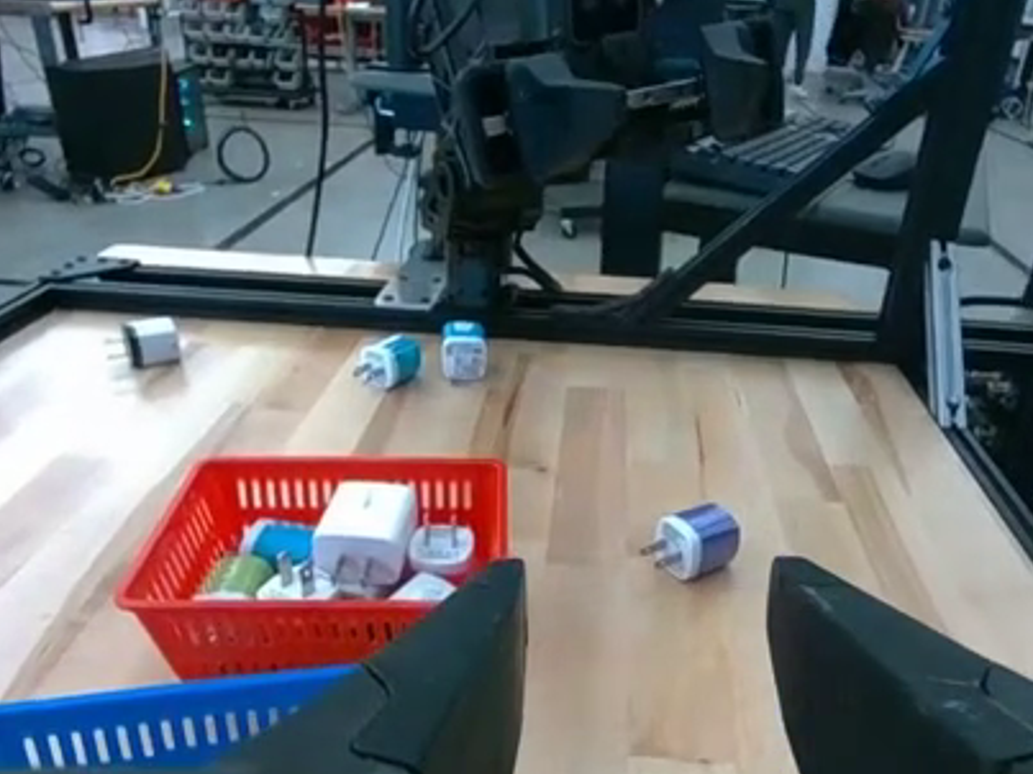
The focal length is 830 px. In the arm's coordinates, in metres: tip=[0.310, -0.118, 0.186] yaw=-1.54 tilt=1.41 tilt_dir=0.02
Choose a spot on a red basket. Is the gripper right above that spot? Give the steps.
Red basket: pixel (219, 639)
Where the gripper would land: below the image
Offset right in the image: about -0.147 m
Offset up in the image: about 0.171 m
Image right, in the arm's axes = (cos(yaw), sin(yaw)) = (cos(-1.54), sin(-1.54)) = (0.031, -1.000)
Image up, in the arm's axes = (-sin(yaw), cos(yaw)) = (1.000, 0.031)
Move = offset right * image right + offset up * image up = -0.147 * (0.031, -1.000) + 0.171 * (1.000, 0.031) = (0.166, 0.152) m
New position = tip + move = (0.310, -0.118) + (0.166, 0.152) = (0.476, 0.034) m
Distance to move = sqrt(0.166^2 + 0.152^2) = 0.225 m
Lined up (within 0.02 m)? 0.225 >= 0.02, so no
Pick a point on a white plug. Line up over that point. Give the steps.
White plug: pixel (367, 526)
Where the gripper would land: below the image
Offset right in the image: about -0.096 m
Offset up in the image: about 0.224 m
Image right, in the arm's axes = (cos(yaw), sin(yaw)) = (cos(-1.54), sin(-1.54)) = (0.031, -1.000)
Image up, in the arm's axes = (-sin(yaw), cos(yaw)) = (1.000, 0.031)
Move = offset right * image right + offset up * image up = -0.096 * (0.031, -1.000) + 0.224 * (1.000, 0.031) = (0.221, 0.103) m
New position = tip + move = (0.310, -0.118) + (0.221, 0.103) = (0.531, -0.015) m
Distance to move = sqrt(0.221^2 + 0.103^2) = 0.244 m
Lined up already (within 0.02 m)? 0.244 >= 0.02, so no
